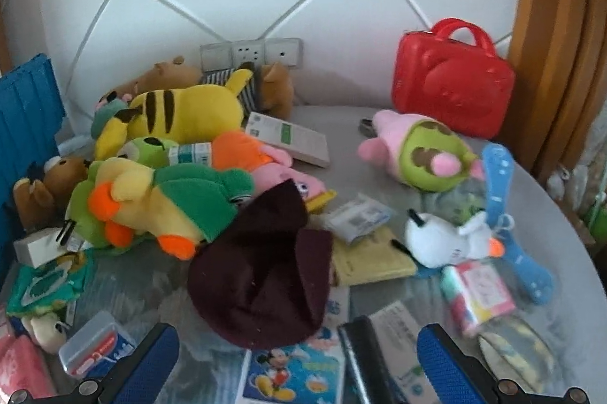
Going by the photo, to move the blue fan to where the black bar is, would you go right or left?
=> Left.
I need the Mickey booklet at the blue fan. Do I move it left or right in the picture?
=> Right.
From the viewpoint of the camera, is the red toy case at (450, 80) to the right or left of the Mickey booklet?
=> Right.
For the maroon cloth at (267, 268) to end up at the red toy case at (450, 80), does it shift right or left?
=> Right.
